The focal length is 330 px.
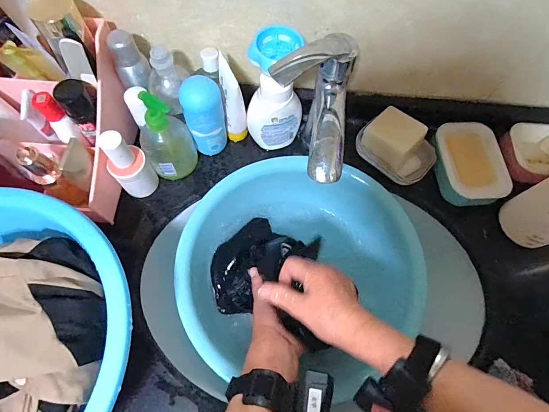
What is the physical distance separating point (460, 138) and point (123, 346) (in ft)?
1.76

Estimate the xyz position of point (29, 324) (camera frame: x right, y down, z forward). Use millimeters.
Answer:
(-233, 112, 315)

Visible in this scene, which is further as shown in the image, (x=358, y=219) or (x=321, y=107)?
(x=358, y=219)

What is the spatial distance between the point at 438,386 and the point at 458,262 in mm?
247

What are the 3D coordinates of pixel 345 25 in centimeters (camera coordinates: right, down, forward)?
(8.9, -22.8, 41.5)

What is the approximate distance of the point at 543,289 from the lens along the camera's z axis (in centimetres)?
46.9

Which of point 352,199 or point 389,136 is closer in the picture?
point 389,136

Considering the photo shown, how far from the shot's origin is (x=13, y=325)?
311 millimetres

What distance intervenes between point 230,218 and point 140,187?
0.16 meters

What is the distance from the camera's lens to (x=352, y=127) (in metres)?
0.56

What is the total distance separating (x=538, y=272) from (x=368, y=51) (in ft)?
1.30

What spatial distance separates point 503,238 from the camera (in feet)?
1.60

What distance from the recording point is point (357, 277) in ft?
1.81

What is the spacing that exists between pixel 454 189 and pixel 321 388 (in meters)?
0.35

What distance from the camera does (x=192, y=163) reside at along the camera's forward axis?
19.81 inches

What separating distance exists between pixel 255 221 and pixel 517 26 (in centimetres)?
44.4

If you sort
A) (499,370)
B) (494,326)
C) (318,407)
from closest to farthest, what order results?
(318,407) < (499,370) < (494,326)

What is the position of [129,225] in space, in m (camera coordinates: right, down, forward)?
(-0.214, 0.029, 0.485)

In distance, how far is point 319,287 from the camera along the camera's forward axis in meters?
0.36

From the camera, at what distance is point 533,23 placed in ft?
1.32

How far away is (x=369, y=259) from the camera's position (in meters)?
0.54

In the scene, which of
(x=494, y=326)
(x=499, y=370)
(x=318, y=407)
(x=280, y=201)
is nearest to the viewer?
(x=318, y=407)

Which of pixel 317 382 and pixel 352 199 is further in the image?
pixel 352 199
